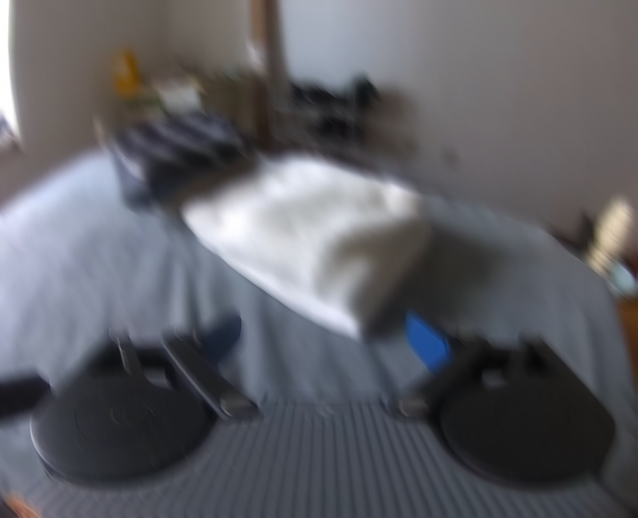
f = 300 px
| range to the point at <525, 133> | 45 inches |
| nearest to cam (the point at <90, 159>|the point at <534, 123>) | the point at <90, 159> |
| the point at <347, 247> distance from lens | 13 inches |
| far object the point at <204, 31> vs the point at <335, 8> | the point at <204, 31> |
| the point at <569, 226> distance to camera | 50 inches |
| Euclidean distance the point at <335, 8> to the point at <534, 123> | 46 inches |
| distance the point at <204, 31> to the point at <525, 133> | 79 inches |
